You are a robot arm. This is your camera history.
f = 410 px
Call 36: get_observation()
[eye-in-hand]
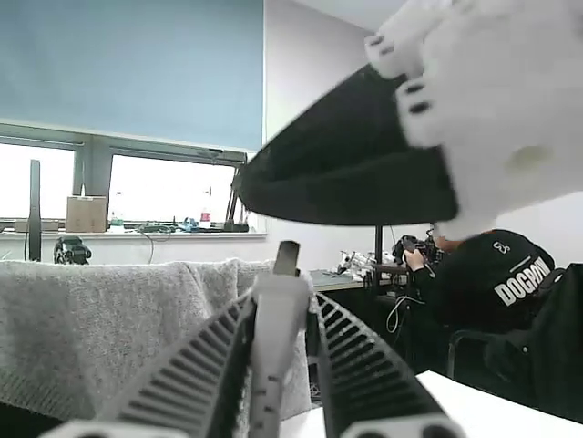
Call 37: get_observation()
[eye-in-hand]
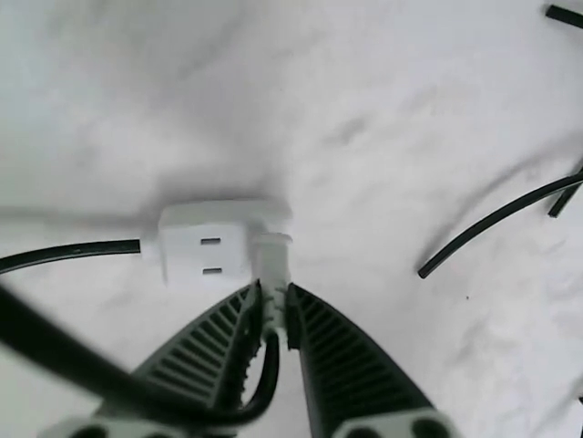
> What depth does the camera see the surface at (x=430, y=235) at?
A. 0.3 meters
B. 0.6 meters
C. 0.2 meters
C
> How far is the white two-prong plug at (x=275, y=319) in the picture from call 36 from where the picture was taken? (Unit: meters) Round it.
0.1 meters
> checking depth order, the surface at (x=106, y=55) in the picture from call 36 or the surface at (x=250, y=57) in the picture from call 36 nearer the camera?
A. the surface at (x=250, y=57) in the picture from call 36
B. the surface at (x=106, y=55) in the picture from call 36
B
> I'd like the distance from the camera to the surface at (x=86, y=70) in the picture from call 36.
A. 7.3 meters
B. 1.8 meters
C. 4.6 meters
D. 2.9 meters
B
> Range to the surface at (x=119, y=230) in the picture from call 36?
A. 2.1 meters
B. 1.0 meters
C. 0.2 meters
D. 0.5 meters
A
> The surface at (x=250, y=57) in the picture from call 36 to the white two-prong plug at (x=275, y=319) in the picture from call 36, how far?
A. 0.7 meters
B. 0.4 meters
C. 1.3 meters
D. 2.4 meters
D
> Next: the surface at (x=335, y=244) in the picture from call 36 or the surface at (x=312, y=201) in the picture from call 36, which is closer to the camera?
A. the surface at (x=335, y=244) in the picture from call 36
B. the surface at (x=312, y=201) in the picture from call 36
B
